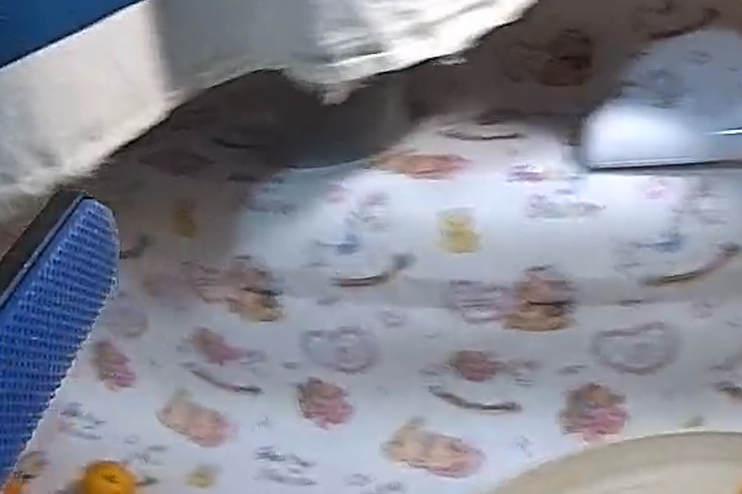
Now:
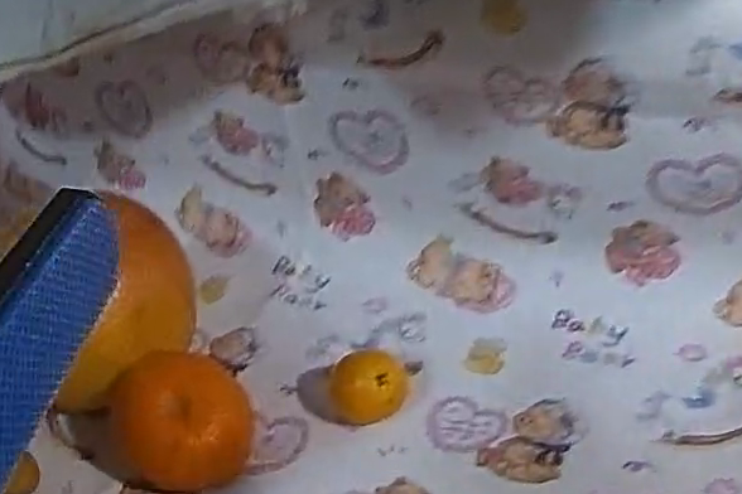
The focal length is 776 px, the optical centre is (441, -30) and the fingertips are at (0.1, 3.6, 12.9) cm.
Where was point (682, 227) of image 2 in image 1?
[343, 383]
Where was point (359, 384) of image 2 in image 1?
[97, 482]
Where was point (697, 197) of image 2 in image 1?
[341, 359]
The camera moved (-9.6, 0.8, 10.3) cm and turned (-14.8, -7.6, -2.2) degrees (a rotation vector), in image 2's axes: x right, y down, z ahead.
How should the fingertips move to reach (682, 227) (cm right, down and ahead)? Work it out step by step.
In image 1: (343, 383)
Lens distortion: too large to triangulate
Estimated depth ≈ 27.1 cm
Right of the camera ≈ 9.0 cm
Down from the camera ≈ 9.7 cm
From the fingertips = (right, down, depth) − fingertips = (9.0, 9.7, 27.1) − (0.1, 3.6, 12.9) = (8.9, 6.1, 14.2) cm
Between the fingers? no
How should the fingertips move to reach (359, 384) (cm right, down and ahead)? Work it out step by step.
In image 1: (97, 482)
Lens distortion: too large to triangulate
Estimated depth ≈ 23.7 cm
Right of the camera ≈ -2.8 cm
Down from the camera ≈ 14.2 cm
From the fingertips = (right, down, depth) − fingertips = (-2.8, 14.2, 23.7) − (0.1, 3.6, 12.9) = (-2.9, 10.6, 10.8) cm
Between the fingers? no
